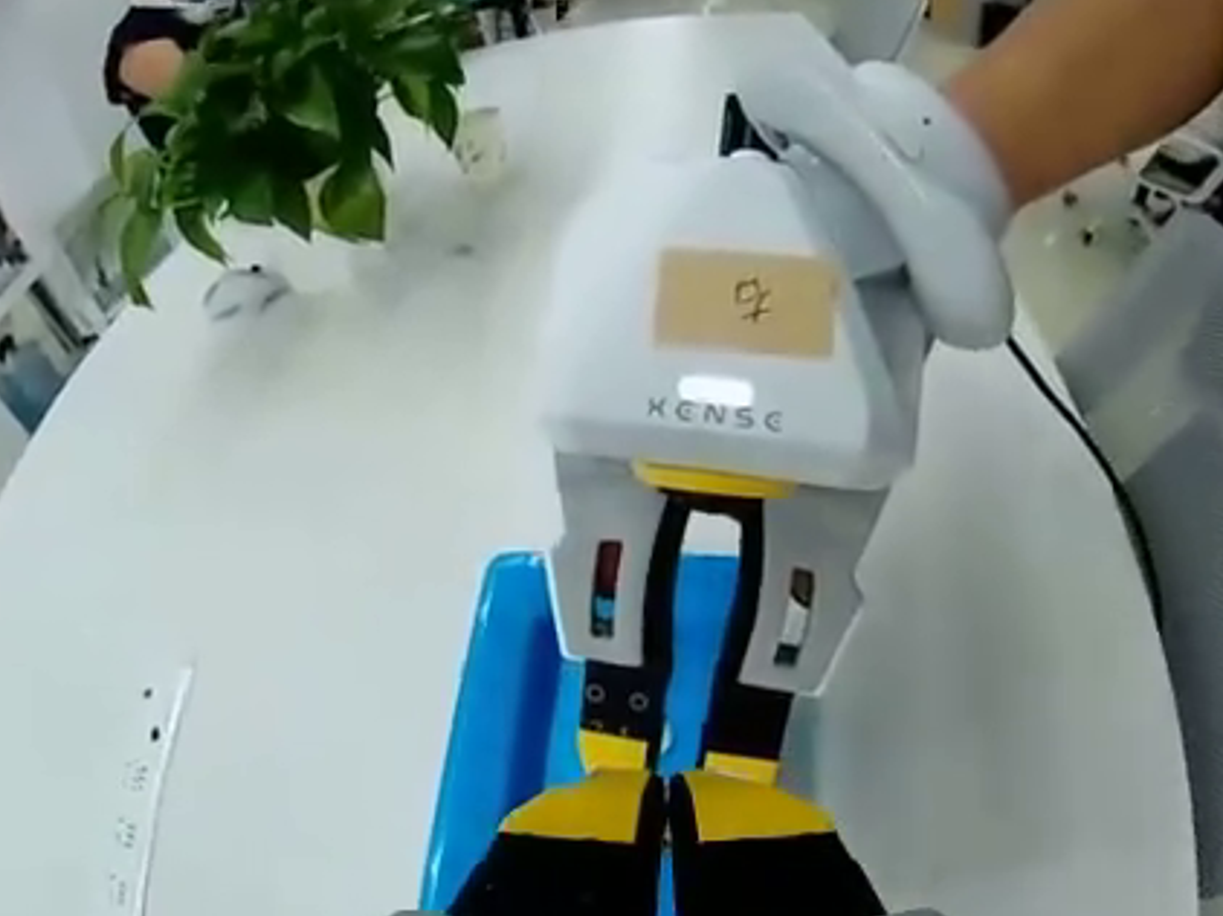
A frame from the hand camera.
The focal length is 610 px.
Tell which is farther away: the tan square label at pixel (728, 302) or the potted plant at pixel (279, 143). potted plant
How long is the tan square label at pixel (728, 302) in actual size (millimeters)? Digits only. 25
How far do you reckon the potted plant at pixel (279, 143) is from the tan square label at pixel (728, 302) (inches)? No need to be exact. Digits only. 19
